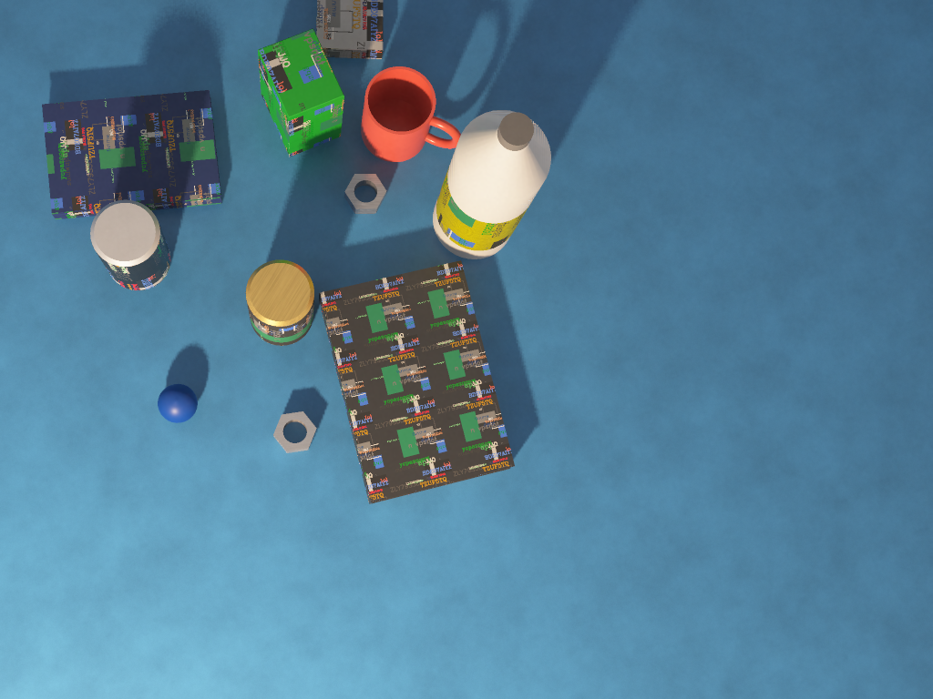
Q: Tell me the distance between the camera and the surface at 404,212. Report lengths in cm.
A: about 151 cm
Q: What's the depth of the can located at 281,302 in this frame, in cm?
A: about 135 cm
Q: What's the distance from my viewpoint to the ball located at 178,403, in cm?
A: about 141 cm
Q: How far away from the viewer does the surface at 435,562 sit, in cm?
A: about 145 cm
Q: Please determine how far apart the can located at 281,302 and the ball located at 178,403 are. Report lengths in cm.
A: about 16 cm
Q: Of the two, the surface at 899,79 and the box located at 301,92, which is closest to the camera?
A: the box located at 301,92
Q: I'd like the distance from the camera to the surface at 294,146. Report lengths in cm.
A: about 147 cm
